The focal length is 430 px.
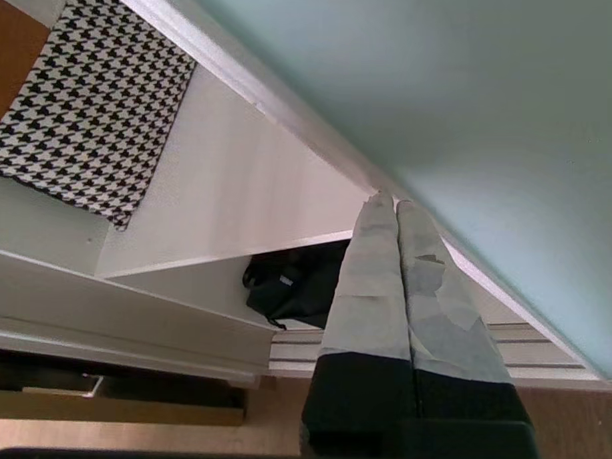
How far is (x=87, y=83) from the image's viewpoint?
0.693 m

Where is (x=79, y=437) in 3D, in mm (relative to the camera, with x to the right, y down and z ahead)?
(-814, 755, 1621)

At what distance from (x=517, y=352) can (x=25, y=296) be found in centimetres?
83.4

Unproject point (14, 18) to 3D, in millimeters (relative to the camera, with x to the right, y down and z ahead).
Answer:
(-394, -287, 627)

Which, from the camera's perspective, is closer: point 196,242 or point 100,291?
point 196,242

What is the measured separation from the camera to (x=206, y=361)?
3.191 ft

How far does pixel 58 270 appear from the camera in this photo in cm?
76.4

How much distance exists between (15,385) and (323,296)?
609 mm

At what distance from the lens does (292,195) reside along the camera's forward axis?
1.731ft

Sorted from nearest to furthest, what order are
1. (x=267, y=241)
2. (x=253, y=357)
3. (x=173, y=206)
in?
1. (x=267, y=241)
2. (x=173, y=206)
3. (x=253, y=357)

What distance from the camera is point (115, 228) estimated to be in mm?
770

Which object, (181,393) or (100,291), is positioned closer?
(100,291)

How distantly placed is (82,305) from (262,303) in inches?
14.65

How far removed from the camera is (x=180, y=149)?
751mm

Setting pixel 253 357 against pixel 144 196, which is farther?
pixel 253 357

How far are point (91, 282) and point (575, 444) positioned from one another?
89.4cm

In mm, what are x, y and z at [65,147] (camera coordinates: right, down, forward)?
(-359, -124, 685)

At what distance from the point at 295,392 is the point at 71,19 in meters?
0.888

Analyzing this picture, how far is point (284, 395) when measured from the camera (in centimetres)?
109.7

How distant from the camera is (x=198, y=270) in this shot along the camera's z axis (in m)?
0.943

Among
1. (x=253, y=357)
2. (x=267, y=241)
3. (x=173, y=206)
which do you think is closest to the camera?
(x=267, y=241)

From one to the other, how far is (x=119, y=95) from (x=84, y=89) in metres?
0.050

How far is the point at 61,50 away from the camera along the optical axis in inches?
26.29
